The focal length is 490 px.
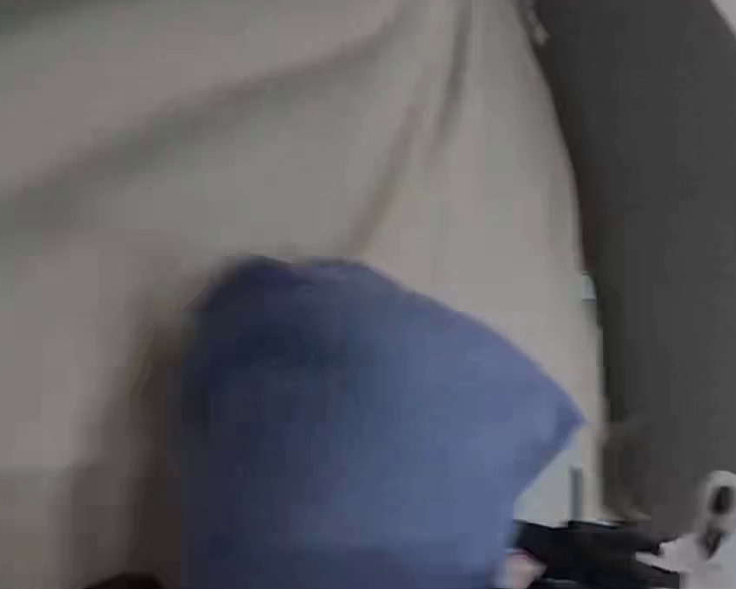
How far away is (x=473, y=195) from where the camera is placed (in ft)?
1.025

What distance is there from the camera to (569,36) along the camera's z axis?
1.067 meters

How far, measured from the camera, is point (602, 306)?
2.764 feet

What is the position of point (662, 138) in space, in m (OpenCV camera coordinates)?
(0.590, -0.333, 0.864)

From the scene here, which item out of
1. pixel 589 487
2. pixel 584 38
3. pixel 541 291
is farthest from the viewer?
pixel 584 38

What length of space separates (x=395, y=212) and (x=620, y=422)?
65.9 centimetres

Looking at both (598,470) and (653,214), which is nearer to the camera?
(598,470)

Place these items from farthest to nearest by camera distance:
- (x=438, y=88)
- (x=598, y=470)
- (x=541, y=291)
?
(x=598, y=470), (x=541, y=291), (x=438, y=88)

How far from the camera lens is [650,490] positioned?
692 mm

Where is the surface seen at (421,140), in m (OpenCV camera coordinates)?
(0.028, -0.082, 0.254)

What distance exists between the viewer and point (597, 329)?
798 mm

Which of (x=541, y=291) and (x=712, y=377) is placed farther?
(x=712, y=377)

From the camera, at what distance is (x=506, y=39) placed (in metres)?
0.619

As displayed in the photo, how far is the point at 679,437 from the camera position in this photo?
0.695 meters

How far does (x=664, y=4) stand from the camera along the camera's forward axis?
3.088ft

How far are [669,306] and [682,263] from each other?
0.086m

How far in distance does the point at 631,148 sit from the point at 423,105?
2.737ft

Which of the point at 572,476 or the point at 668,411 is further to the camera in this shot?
the point at 668,411

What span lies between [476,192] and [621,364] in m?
0.629

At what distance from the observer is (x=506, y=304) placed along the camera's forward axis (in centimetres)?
33.6

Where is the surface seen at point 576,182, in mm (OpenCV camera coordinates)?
(424, -240, 946)

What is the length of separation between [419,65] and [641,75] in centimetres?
93.8

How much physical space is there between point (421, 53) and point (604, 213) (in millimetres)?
743
